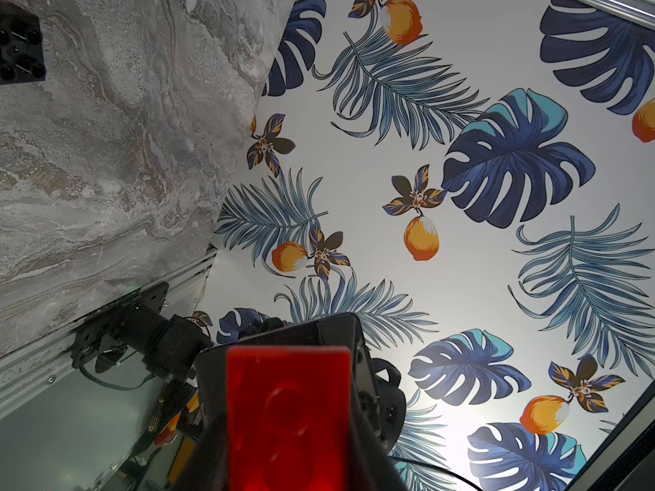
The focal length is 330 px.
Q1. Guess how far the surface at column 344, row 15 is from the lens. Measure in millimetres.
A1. 675 millimeters

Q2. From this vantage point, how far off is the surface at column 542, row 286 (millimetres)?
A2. 714 millimeters

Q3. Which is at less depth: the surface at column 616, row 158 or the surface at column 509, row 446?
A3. the surface at column 616, row 158

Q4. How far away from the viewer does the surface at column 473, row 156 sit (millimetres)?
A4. 689 millimeters

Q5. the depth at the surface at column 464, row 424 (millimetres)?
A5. 781 millimeters

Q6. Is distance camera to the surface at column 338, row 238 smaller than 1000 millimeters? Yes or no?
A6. yes

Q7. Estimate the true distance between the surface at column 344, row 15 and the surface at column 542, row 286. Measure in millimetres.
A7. 656 millimeters

